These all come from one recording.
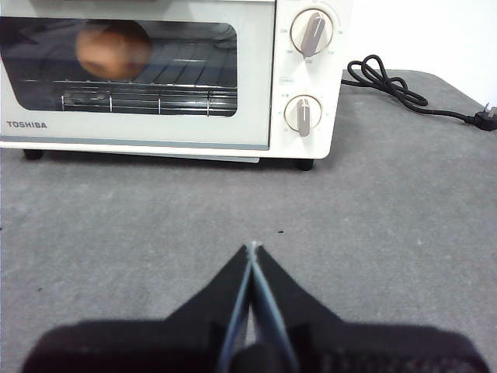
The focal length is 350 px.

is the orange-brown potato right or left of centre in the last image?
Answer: left
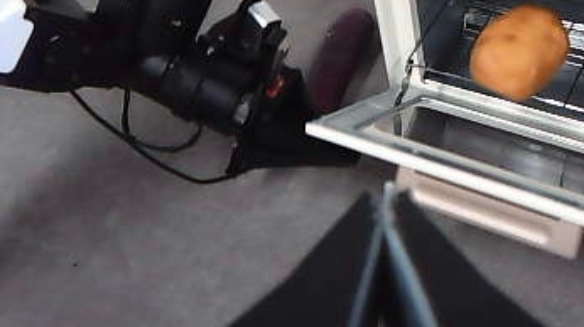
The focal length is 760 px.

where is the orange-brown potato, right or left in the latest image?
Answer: right
